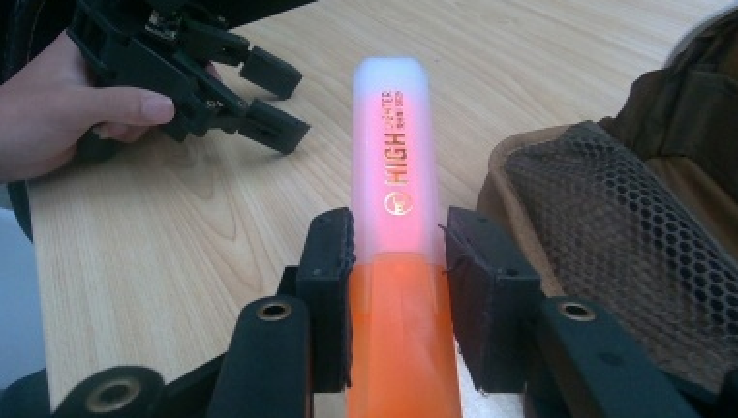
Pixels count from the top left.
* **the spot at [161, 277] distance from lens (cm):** 21.8
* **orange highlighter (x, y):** [394, 194]
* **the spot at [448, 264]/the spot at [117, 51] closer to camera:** spot at [448, 264]
